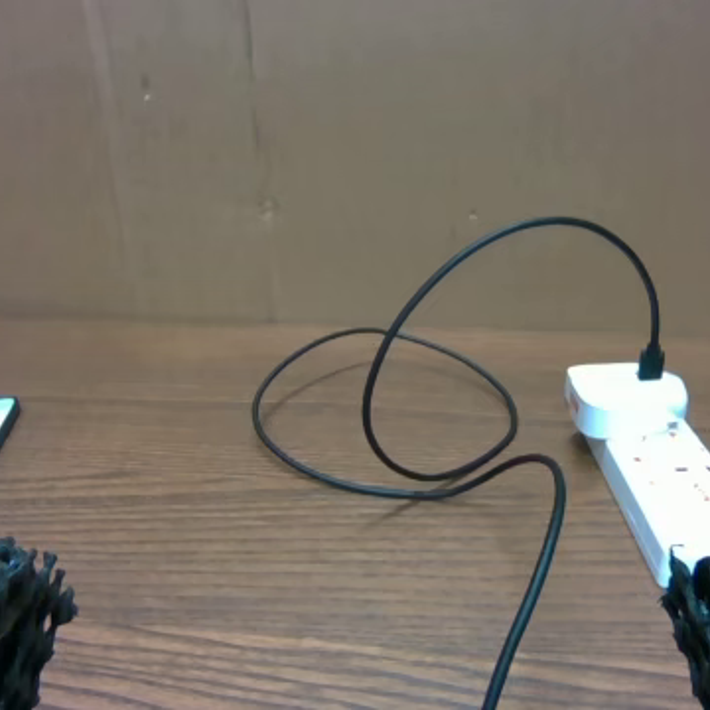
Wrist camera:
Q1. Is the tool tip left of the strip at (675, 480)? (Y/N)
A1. Y.

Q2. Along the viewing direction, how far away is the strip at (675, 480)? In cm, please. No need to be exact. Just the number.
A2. 36

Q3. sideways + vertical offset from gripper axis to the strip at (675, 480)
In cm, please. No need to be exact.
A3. 17 to the right; 15 down

